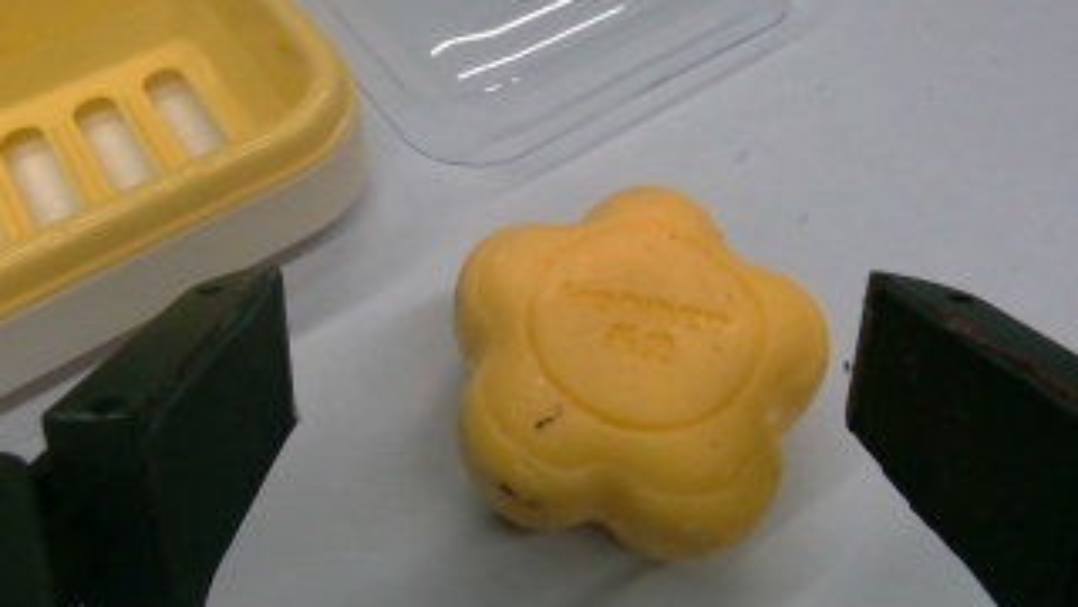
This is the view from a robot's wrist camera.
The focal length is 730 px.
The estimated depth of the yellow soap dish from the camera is 166 mm.
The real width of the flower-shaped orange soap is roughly 58 mm.
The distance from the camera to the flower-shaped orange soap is 111 mm.
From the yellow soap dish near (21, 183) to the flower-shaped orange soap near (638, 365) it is 146 mm.
